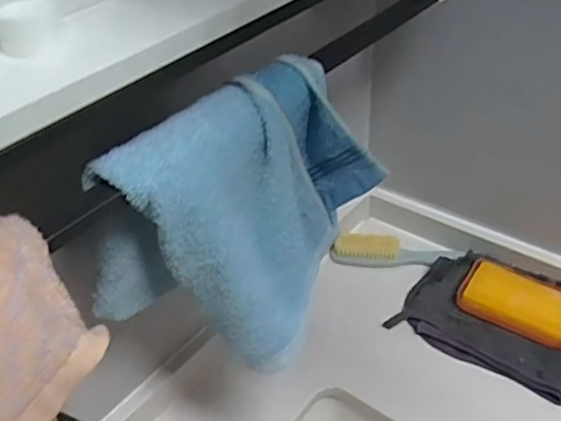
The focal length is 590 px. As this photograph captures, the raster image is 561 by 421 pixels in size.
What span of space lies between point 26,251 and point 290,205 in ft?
0.61

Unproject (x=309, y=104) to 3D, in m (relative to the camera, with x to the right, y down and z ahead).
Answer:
(0.020, -0.076, 0.424)

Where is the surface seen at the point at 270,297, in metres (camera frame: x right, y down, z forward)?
(-0.007, 0.060, 0.409)

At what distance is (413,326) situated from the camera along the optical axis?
2.176 feet

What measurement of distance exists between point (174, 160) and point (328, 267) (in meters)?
0.43

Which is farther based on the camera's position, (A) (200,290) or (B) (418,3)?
(B) (418,3)

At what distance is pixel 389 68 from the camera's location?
74.7 cm

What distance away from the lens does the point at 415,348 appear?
0.65 metres

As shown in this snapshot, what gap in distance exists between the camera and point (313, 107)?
425 millimetres

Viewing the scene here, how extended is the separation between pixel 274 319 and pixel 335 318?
0.28m

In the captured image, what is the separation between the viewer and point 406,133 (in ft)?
2.78

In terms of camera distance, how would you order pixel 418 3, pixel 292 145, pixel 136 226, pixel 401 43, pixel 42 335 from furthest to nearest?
1. pixel 401 43
2. pixel 418 3
3. pixel 292 145
4. pixel 136 226
5. pixel 42 335

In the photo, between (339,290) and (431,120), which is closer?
(339,290)

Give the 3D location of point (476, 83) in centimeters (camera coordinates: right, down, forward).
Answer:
(24.4, -15.8, 75.1)

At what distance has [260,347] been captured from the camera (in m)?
0.42

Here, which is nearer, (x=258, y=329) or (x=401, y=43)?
(x=258, y=329)

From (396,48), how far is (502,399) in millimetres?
407

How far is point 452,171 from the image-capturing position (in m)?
0.89

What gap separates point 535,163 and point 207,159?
24.81 inches

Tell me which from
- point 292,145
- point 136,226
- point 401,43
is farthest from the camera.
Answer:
point 401,43

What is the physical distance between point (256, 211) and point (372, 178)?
0.10 meters

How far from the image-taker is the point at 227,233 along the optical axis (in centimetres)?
36.9

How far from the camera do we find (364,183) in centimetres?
44.8
